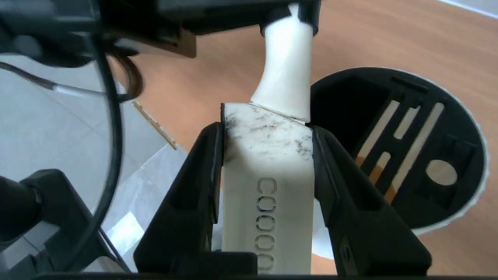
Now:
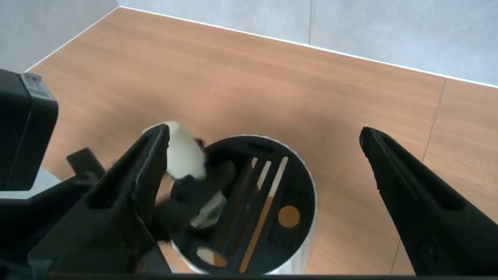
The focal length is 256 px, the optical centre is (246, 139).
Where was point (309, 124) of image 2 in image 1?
hidden
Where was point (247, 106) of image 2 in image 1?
[341, 55]
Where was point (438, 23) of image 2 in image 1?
out of view
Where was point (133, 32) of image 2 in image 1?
out of view
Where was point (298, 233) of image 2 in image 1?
[456, 194]
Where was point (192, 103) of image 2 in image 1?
hidden
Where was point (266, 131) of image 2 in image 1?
hidden
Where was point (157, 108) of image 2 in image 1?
[239, 41]
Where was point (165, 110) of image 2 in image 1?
[247, 44]
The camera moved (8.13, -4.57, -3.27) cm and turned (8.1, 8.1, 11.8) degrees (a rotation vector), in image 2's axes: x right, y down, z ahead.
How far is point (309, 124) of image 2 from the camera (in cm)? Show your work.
Match in image 1: hidden, so can't triangulate
Estimated depth ≈ 51.2 cm
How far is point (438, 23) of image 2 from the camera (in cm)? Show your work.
Match in image 1: out of view, so can't triangulate
Estimated depth ≈ 46.8 cm
